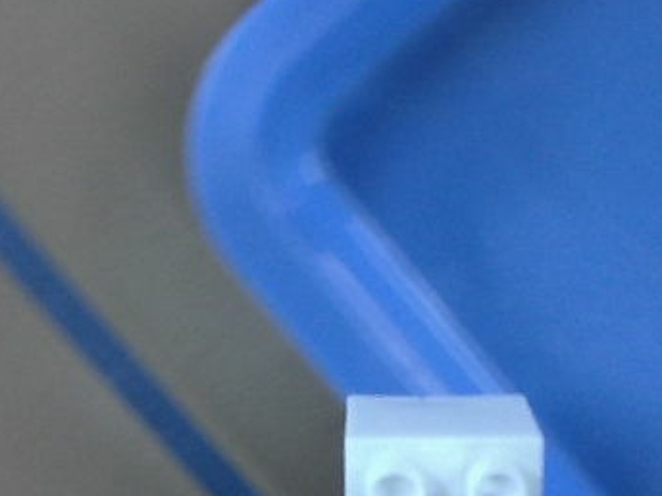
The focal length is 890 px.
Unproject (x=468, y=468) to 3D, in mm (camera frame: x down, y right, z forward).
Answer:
(34, 21, 138)

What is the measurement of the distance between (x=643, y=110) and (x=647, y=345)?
0.060 m

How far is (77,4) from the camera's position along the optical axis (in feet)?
0.736

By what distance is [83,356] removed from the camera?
238 mm

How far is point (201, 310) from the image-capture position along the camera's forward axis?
234mm

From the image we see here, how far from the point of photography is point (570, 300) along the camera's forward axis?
22.6 cm

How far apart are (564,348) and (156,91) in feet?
0.402

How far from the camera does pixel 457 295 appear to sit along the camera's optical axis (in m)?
0.225

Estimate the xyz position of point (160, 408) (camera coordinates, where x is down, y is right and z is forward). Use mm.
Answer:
(42, -45, 239)

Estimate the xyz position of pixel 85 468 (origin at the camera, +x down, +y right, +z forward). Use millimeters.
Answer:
(59, -65, 243)

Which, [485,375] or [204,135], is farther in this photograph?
[485,375]

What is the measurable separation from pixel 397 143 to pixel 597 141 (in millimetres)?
50

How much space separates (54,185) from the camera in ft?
0.760

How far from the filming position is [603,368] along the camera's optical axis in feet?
0.746

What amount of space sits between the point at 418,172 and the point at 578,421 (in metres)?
0.077

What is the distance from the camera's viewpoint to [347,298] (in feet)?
0.676

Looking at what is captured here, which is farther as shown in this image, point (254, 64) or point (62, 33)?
point (62, 33)

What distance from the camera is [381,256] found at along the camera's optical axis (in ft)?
0.732

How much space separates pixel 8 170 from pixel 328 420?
0.104 meters
